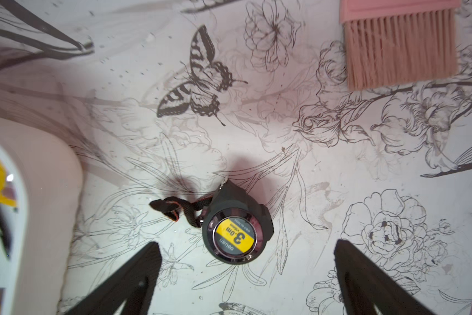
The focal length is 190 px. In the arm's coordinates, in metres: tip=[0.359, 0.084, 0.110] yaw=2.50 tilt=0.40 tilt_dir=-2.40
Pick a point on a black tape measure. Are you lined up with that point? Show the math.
Black tape measure: pixel (236, 231)
Going straight down, the gripper lands at: (243, 204)
Offset right in the image ≈ -0.005 m
Offset up in the image ≈ -0.023 m
Image right, in the arm's axes = (cos(yaw), sin(yaw)) = (cos(2.50), sin(2.50)) = (-0.801, 0.598)
Image up, in the arm's axes = (-sin(yaw), cos(yaw)) = (-0.598, -0.801)
Move = offset right · image right + offset up · image up = -0.005 · (-0.801, 0.598) + (-0.023) · (-0.598, -0.801) = (0.018, 0.015) m
New position = tip + move = (0.359, 0.084) + (0.018, 0.015) = (0.377, 0.099) m
Distance to move = √(0.018² + 0.015²) = 0.023 m
Lined up (within 0.02 m)? 0.023 ≥ 0.02, so no
